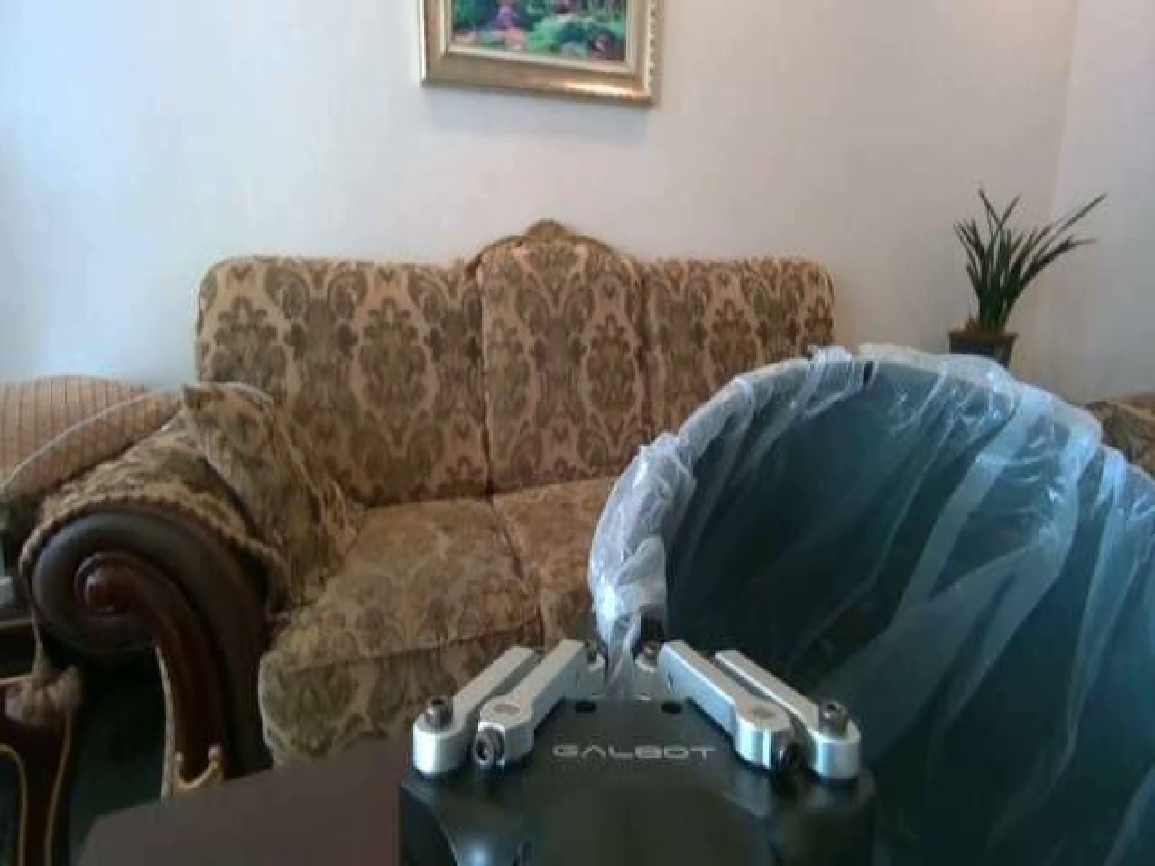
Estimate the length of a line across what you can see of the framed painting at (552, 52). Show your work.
Actual size ≈ 80.3 cm
Endpoints: (423, 52), (657, 52)
Size in pixels = 657 - 423 = 234 px
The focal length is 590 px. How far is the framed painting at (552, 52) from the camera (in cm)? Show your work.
Distance from the camera = focal length * actual size / size in pixels = 590 * 80.3 / 234 = 202.5 cm
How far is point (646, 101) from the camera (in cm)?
209.0
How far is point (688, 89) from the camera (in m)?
2.152
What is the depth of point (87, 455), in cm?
125.3
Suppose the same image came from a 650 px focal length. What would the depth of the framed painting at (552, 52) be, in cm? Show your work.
Distance from the camera = focal length * actual size / size in pixels = 650 * 80.3 / 234 = 223.1 cm
